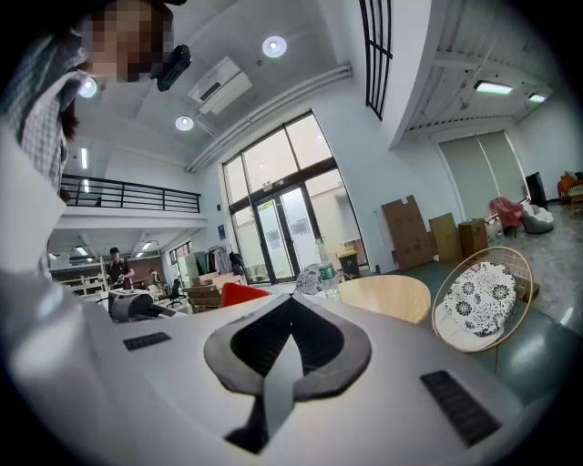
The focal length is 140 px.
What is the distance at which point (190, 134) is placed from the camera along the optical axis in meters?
3.350

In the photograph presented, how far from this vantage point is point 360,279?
0.777 meters

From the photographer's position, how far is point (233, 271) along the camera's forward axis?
3530mm

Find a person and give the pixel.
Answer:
(117, 268)

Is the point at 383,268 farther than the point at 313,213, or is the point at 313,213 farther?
the point at 313,213

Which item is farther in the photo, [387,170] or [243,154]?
[243,154]

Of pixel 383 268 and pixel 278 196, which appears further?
pixel 278 196

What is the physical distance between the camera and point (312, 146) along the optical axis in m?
3.260

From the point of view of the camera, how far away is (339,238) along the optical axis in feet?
10.183

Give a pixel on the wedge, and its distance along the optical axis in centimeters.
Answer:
[239, 294], 16.6 centimeters

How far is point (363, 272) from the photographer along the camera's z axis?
263.8 centimetres

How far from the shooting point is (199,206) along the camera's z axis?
14.683 feet

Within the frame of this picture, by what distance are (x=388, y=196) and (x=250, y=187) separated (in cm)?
362.2

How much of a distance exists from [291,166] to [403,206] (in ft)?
9.022

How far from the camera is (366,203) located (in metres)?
2.496

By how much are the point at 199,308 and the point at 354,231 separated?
406.1 centimetres

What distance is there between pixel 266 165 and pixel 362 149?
2587 mm

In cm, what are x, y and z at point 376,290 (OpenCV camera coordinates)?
(40.9, 30.2, 56.5)

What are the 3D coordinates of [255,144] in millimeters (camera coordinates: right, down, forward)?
(-1143, -2681, 3933)
